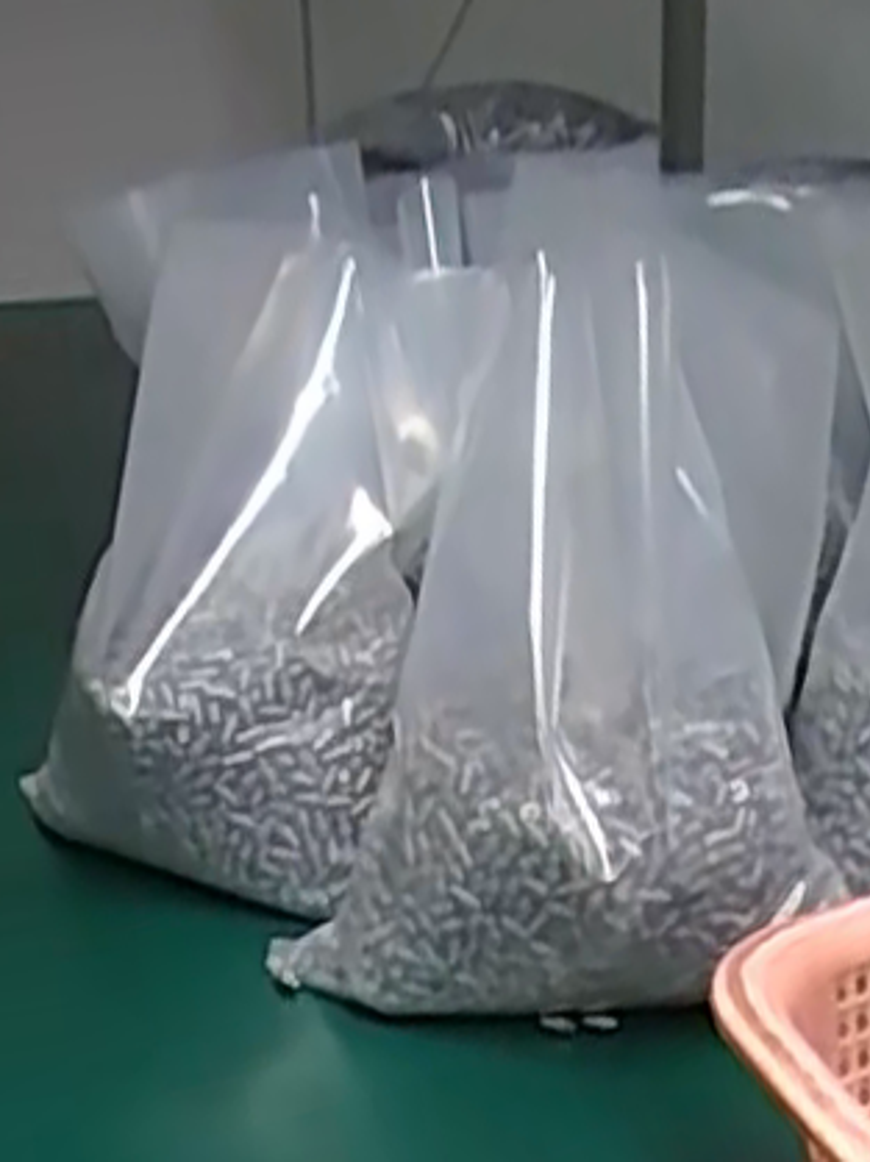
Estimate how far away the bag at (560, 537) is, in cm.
50.4
